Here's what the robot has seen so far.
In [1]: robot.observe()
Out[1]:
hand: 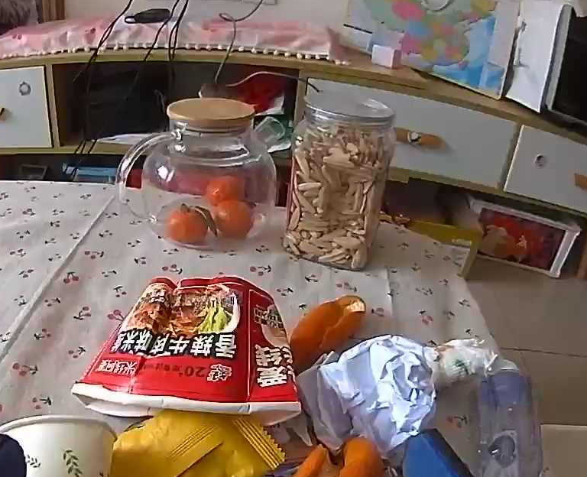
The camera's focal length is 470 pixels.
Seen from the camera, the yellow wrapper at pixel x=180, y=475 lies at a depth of 8.1 in.
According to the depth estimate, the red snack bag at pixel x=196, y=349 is 9.6 in from the camera.
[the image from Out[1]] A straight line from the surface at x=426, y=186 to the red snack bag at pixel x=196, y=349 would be 44.1 in long.
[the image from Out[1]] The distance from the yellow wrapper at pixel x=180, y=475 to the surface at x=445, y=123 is 36.3 in.
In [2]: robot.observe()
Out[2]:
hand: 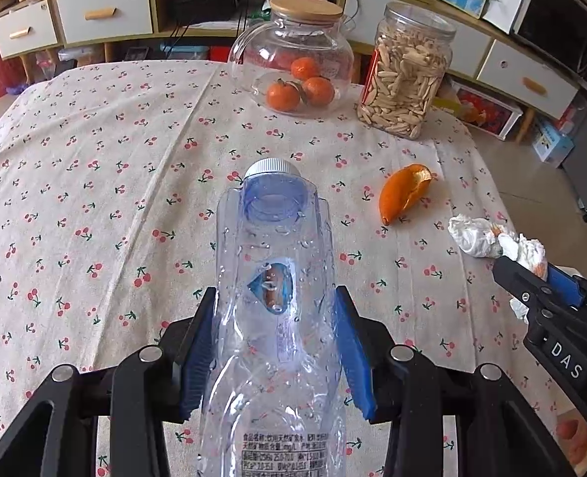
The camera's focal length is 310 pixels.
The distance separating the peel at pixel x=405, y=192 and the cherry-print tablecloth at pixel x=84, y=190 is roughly 12.4 in.
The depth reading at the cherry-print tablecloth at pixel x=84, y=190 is 9.8 in.
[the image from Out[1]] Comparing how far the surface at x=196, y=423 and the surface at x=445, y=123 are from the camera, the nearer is the surface at x=196, y=423.
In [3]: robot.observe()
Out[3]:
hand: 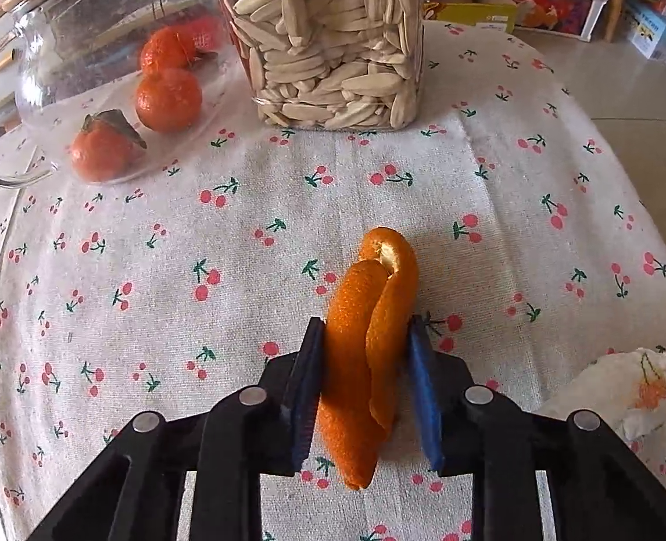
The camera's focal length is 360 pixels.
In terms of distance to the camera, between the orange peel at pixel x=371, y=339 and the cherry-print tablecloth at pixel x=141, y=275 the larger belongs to the cherry-print tablecloth.
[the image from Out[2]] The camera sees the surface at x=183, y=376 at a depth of 2.8 in.
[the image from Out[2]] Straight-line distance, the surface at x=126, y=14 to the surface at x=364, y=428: 42.2 in.
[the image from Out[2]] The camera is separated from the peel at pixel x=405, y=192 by 10.9 in.
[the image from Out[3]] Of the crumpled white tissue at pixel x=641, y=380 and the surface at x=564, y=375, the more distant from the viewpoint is the surface at x=564, y=375.
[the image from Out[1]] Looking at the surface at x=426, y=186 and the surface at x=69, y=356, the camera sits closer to the surface at x=69, y=356.
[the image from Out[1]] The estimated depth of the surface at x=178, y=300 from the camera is 10.7 in.
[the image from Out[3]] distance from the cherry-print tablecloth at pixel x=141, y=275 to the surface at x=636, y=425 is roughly 8.2 in
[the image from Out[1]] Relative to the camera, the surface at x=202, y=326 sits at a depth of 10.1 in.
